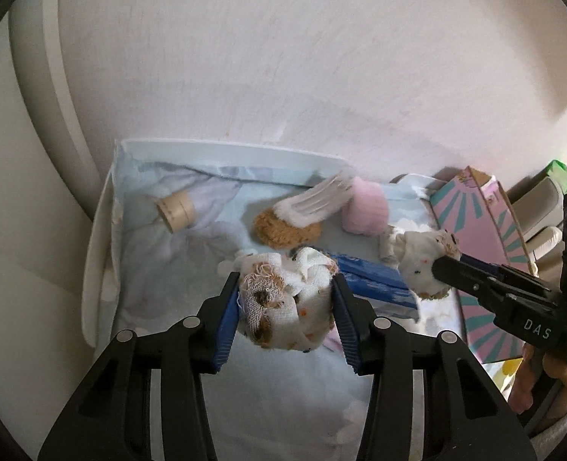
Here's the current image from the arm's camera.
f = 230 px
1. Checking: how far is the spot at (243, 174) from my camera right now?
24.1 cm
2. Checking: how far is the spot at (324, 69) from my camera right now?
15.0 cm
3. Checking: how far is the spot at (232, 243) from my camera right now?
21.2 cm
4. Checking: how far is the spot at (204, 342) from my camera right now?
7.1 cm
5. Checking: how far is the spot at (202, 281) from my camera right now?
18.7 cm
6. Checking: how far is the spot at (364, 243) from my camera right now?
25.1 cm
7. the camera and the spot at (214, 283) more than 40 cm apart? True or false?
false
8. Calculate the distance from the spot at (324, 69) to the spot at (232, 243).
17.3 cm
